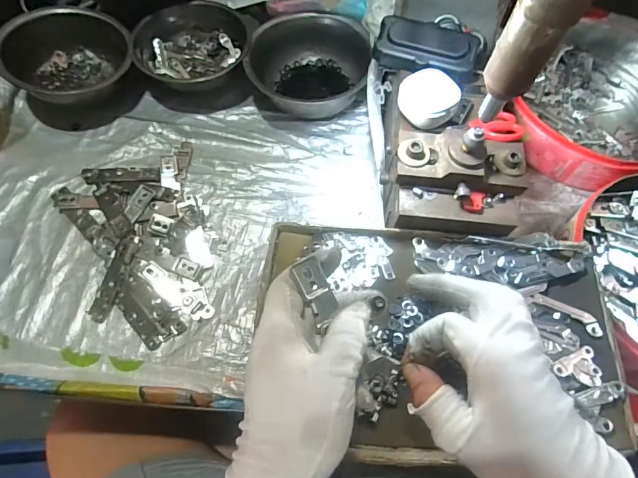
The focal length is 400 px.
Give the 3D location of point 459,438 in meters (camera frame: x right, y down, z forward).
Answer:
(0.077, 0.109, 0.215)

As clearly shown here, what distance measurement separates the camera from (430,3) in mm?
431

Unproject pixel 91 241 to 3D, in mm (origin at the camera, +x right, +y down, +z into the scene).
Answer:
(-248, 3, 456)

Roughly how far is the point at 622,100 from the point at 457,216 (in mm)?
404

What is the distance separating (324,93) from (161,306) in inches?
13.81

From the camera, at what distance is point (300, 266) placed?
26.8 centimetres

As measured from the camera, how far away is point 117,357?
1.315ft

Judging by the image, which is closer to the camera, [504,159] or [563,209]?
[504,159]

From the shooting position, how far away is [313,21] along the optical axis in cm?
52.2

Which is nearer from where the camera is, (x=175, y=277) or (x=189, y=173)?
(x=175, y=277)

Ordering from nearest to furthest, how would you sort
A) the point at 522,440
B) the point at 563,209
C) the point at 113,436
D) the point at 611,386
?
the point at 522,440
the point at 611,386
the point at 563,209
the point at 113,436

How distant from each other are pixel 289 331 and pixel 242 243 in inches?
9.41

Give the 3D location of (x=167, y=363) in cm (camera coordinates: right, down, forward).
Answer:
(-14.6, 12.1, 40.1)

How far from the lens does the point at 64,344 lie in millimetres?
413

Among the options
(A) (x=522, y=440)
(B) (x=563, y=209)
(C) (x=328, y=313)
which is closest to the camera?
(A) (x=522, y=440)

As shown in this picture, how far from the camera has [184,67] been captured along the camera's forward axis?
0.544m

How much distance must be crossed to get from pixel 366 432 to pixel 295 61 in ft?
1.586

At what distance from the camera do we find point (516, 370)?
213 mm

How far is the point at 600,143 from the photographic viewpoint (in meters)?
0.522

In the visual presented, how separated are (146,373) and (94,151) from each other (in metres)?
0.284

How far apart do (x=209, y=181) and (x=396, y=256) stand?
0.248 metres

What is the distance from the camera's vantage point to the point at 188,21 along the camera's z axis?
0.562 m

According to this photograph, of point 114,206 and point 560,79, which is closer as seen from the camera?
point 114,206
